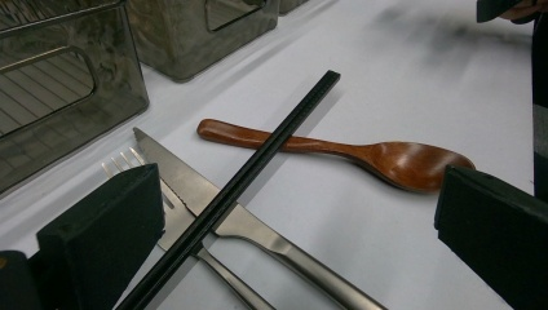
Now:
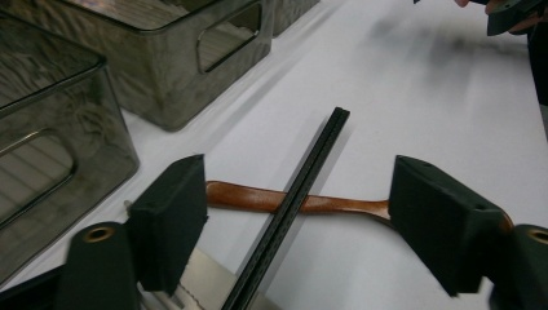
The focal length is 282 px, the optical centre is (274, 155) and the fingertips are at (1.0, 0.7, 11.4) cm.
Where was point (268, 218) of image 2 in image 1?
[254, 152]
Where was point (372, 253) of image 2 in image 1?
[345, 188]
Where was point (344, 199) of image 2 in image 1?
[324, 140]
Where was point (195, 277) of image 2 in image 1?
[186, 186]
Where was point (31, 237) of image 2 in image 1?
[55, 146]
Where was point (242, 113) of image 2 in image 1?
[244, 72]
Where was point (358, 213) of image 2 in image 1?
[336, 155]
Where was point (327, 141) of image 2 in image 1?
[315, 97]
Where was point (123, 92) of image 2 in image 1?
[141, 44]
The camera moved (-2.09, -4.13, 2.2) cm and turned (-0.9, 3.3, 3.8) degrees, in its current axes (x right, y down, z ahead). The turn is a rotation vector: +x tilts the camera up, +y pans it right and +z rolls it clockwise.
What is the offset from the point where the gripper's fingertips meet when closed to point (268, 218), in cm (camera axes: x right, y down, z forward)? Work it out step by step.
Same point in image 1: (254, 152)
Lens distortion: small
Corrected for the turn = (254, 152) rotated by (0.9, -3.3, -3.8) degrees = (237, 149)
Shift in y = 149 − 218 = -69 px
Pixels from centre = 149 − 155 = -6 px
Depth = (focal length × move down − pixels from centre × move ahead) / shift = (282 × (-4.13) − (-6) × 2.2) / (-69) = (-1164.66 − (-13.2)) / (-69) = -1151.46 / (-69) = 16.7 cm
Right of the camera = (x − centre x) × depth / focal length = (268 − 274) × 16.7 / 282 = -0.4 cm
Down from the camera = (y − centre y) × depth / focal length = (218 − 155) × 16.7 / 282 = 3.7 cm
From the fingertips = (right, down, depth) − fingertips = (-0.4, 3.7, 16.7) − (1.0, 0.7, 11.4) = (-1.4, 3.0, 5.3) cm
Between the fingers? no
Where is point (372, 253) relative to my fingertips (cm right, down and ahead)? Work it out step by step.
Same point in image 1: (345, 188)
Lens distortion: small
Corrected for the turn = (345, 188) rotated by (0.9, -3.3, -3.8) degrees = (330, 179)
Shift in y = 179 − 253 = -74 px
Pixels from centre = 179 − 155 = 24 px
Depth = (focal length × move down − pixels from centre × move ahead) / shift = (282 × (-4.13) − 24 × 2.2) / (-74) = (-1164.66 − 52.8) / (-74) = -1217.46 / (-74) = 16.5 cm
Right of the camera = (x − centre x) × depth / focal length = (372 − 274) × 16.5 / 282 = 5.7 cm
Down from the camera = (y − centre y) × depth / focal length = (253 − 155) × 16.5 / 282 = 5.7 cm
From the fingertips = (right, down, depth) − fingertips = (5.7, 5.7, 16.5) − (1.0, 0.7, 11.4) = (4.7, 5.0, 5.1) cm
Between the fingers? no
